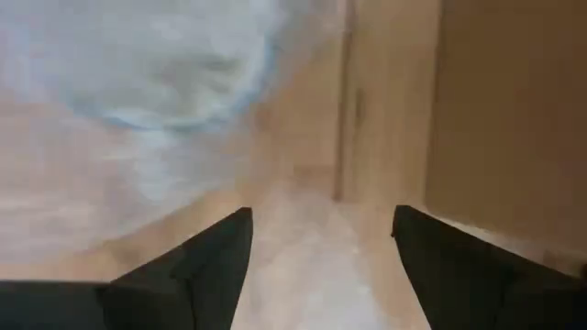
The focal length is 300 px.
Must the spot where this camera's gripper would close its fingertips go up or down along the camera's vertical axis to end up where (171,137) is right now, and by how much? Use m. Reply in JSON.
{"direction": "up", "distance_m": 0.040}

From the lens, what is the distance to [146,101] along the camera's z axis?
207mm

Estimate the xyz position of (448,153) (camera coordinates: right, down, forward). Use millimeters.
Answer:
(138, -11, 266)

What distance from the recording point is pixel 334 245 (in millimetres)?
262

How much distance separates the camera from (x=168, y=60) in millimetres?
210

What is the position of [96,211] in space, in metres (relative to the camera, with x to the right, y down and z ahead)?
(-0.135, 0.031, 0.202)

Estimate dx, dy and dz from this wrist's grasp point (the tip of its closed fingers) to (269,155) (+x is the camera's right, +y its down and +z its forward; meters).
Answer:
(-0.030, -0.027, 0.129)

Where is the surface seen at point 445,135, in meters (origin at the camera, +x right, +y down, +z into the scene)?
(0.137, -0.028, 0.268)

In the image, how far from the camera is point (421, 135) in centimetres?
28.3

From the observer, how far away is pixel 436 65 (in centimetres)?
27.9

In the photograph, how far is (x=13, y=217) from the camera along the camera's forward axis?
18.7cm

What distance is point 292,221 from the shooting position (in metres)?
0.25

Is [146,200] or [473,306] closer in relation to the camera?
[473,306]

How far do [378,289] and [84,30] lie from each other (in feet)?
1.02

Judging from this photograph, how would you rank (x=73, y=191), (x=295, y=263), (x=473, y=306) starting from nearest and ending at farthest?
(x=473, y=306)
(x=73, y=191)
(x=295, y=263)

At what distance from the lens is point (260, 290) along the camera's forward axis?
0.790ft

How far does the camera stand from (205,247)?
0.235 feet

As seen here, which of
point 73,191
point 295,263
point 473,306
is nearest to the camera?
point 473,306

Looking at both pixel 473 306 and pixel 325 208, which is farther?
pixel 325 208

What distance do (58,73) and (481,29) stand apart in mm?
311

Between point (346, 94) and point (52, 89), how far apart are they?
21.1cm

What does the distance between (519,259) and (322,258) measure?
0.20m

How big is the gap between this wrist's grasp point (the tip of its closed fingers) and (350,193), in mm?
160

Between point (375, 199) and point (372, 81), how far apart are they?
0.11m

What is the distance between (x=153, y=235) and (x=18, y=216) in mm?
81

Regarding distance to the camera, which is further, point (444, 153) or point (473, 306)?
point (444, 153)

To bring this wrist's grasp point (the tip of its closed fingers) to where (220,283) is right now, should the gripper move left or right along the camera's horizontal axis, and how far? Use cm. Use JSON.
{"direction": "left", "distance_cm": 2.9}
